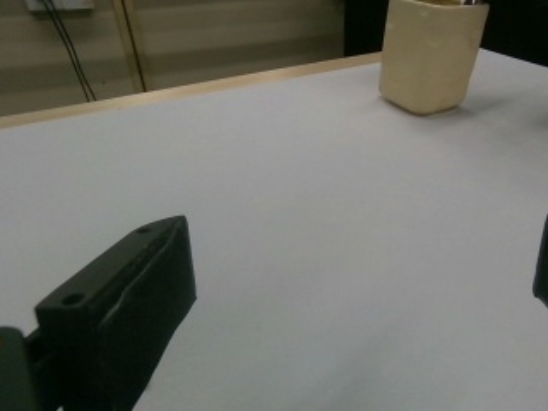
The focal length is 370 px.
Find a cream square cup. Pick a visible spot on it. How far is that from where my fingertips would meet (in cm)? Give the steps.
Where the fingertips would meet: at (359, 230), depth: about 11.4 cm
Cream square cup: at (434, 28), depth: about 35.0 cm
Ahead = object depth - fingertip depth = 35.0 - 11.4 = 23.6 cm
Right of the fingertips: about 9.1 cm
Down from the fingertips: about -17.6 cm
Straight-line distance = sqrt(ahead^2 + right^2 + down^2) = sqrt(23.6^2 + 9.1^2 + (-17.6)^2) = 30.8 cm
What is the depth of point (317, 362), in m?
0.173
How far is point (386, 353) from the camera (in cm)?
17.8
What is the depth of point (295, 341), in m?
0.181
